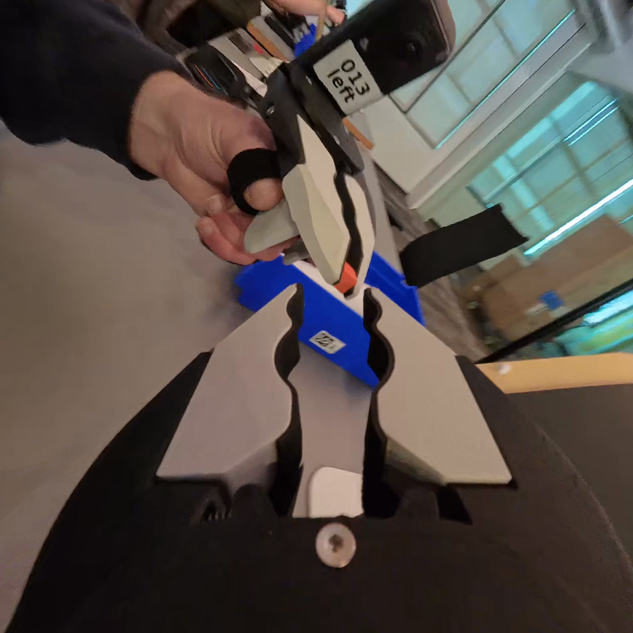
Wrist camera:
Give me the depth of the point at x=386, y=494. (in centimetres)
about 35.3 cm
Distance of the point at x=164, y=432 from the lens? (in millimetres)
about 72 mm
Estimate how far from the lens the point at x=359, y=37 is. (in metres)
about 0.185 m
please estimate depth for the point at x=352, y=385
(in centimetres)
about 49.1 cm
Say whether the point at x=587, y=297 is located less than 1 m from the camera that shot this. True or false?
false
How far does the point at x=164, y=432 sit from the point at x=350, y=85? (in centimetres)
about 22.9 cm
